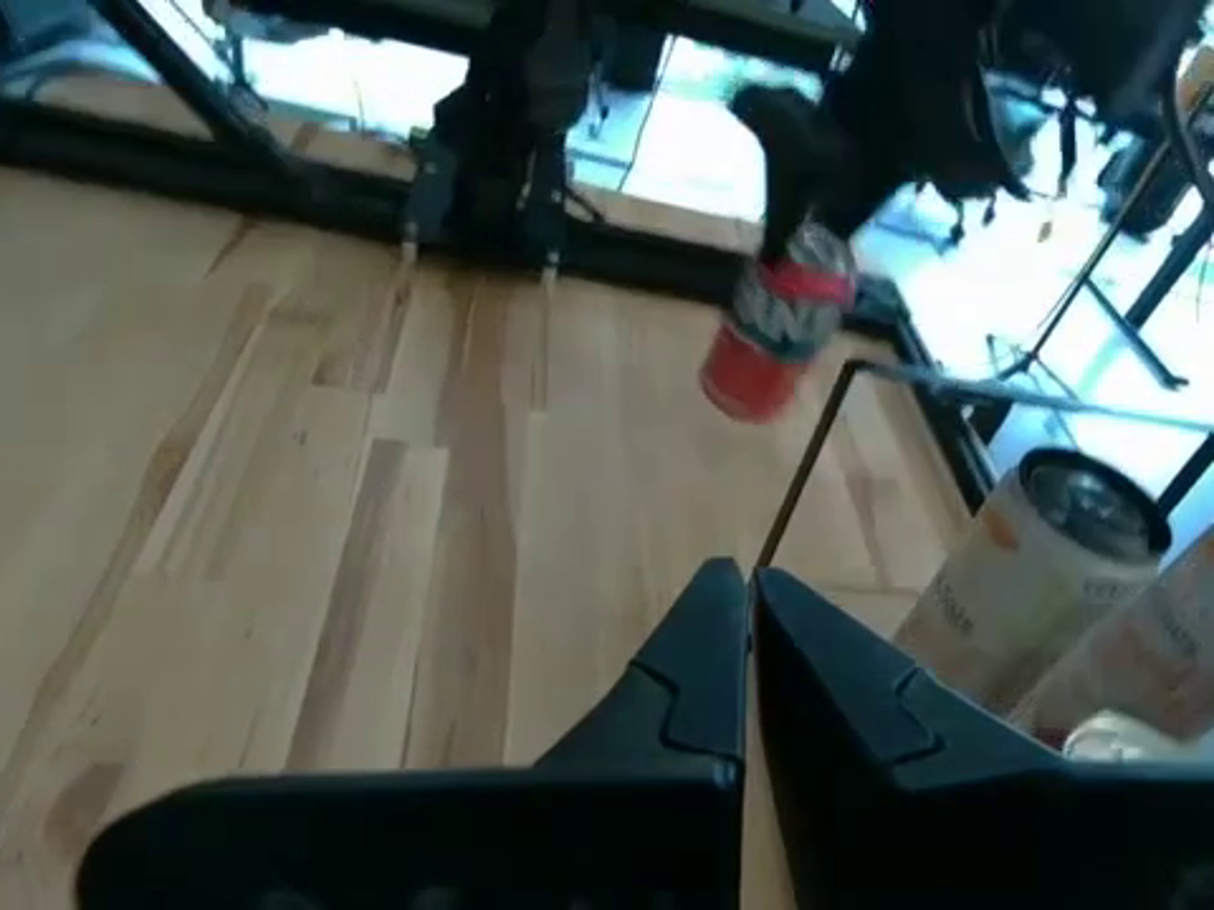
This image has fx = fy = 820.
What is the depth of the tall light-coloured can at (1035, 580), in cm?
25.9
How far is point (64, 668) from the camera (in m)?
0.34
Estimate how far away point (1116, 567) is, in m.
0.26
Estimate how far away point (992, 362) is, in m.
2.71
